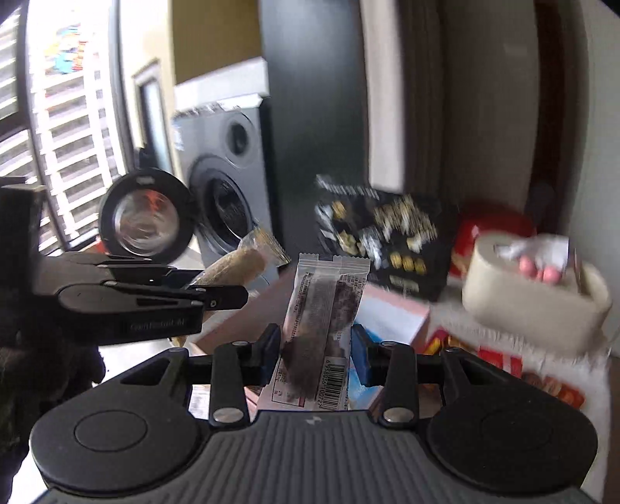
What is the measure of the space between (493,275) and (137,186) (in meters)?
1.267

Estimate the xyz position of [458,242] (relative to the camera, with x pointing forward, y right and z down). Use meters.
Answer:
(0.619, 0.342, -0.044)

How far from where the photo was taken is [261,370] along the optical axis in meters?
0.087

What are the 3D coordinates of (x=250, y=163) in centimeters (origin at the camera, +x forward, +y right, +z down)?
(86.4, -19.8, -31.1)

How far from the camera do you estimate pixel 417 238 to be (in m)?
0.396

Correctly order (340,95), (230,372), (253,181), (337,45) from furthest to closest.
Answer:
1. (253,181)
2. (340,95)
3. (337,45)
4. (230,372)

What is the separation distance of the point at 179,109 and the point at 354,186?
1040 mm

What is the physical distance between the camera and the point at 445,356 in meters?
0.084

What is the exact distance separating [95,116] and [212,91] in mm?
1308

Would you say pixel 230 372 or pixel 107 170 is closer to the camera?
pixel 230 372

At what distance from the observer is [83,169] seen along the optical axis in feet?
4.833

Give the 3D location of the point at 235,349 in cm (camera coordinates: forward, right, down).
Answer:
(9.0, -2.5, 2.9)

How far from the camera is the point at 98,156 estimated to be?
1.527m

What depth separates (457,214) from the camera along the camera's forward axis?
351 millimetres

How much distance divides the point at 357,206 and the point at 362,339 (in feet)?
1.148

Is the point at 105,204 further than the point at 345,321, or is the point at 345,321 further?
the point at 105,204

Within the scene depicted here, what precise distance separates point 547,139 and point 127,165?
7.633 ft

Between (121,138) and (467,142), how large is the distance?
1972 millimetres

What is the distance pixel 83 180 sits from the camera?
1.497 meters

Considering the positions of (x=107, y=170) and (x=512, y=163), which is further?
(x=107, y=170)

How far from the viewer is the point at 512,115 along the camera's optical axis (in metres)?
0.602

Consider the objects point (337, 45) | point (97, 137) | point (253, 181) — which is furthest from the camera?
point (97, 137)

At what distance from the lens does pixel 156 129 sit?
4.209 feet
